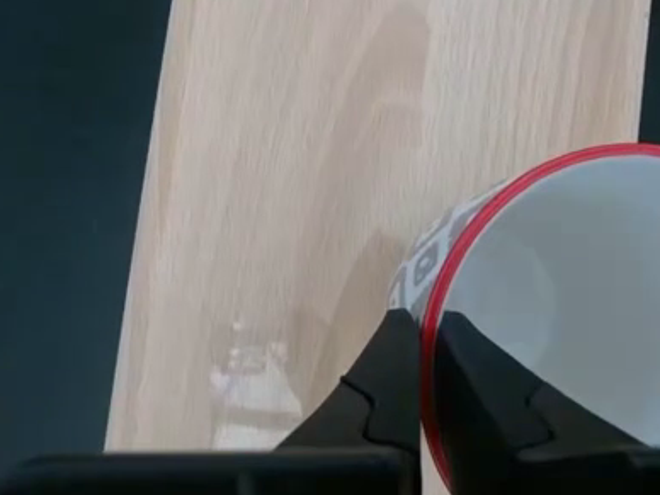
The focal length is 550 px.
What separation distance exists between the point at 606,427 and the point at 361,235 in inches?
6.38

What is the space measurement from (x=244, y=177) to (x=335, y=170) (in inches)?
1.44

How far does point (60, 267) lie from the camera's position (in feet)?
0.843

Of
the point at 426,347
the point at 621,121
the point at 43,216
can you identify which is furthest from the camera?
the point at 43,216

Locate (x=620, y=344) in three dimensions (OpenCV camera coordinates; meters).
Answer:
(0.076, 0.025, 0.138)

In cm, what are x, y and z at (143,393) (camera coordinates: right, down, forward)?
(-7.0, 5.5, 21.3)

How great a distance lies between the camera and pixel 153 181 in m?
0.219

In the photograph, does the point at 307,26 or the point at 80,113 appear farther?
the point at 80,113

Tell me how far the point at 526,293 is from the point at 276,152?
0.384 ft

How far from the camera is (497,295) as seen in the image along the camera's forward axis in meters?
0.149

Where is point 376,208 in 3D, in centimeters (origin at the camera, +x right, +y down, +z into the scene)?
(1.9, -1.6, 22.0)

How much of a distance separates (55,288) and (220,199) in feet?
0.310

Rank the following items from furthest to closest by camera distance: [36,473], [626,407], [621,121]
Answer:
1. [621,121]
2. [626,407]
3. [36,473]

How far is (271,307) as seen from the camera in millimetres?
218

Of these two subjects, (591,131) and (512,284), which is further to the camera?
(591,131)

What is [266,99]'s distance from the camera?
0.224 m

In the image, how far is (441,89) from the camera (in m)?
0.221

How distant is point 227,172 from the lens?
0.729ft

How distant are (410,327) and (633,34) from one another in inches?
7.74

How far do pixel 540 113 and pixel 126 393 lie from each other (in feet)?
0.642

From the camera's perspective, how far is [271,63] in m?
0.225

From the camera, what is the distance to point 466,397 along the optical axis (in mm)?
74

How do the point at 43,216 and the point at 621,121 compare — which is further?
the point at 43,216
